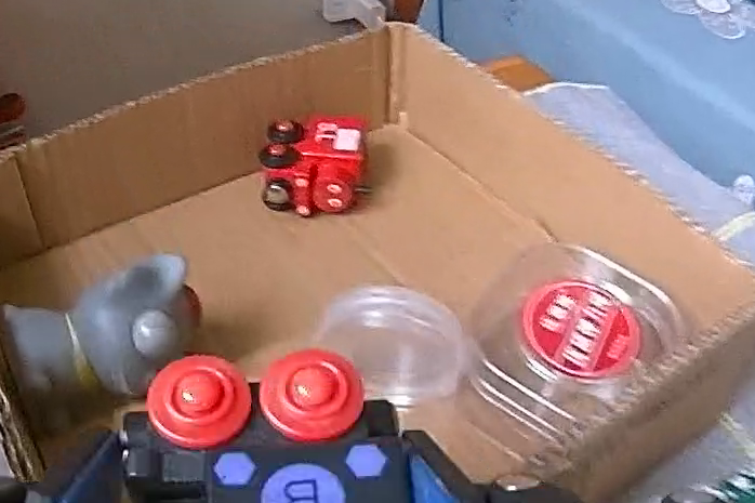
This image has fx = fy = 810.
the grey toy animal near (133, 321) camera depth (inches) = 11.0
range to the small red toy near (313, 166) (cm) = 37.8
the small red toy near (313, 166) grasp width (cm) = 4.8
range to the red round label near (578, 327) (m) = 0.270
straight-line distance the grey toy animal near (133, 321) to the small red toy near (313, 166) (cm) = 13.7
